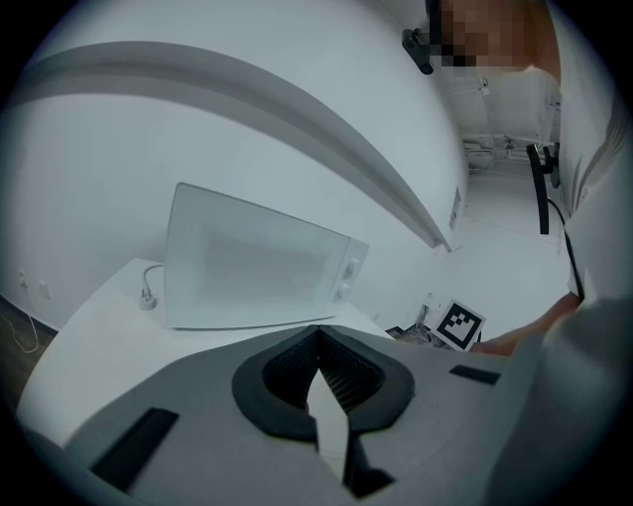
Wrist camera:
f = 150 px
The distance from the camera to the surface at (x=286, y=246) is 27.8 cm.
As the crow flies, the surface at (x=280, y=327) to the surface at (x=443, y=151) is 191.3 cm.
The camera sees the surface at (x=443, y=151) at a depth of 103.4 cm.
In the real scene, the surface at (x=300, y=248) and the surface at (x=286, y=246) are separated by 3.1 cm, point to point.
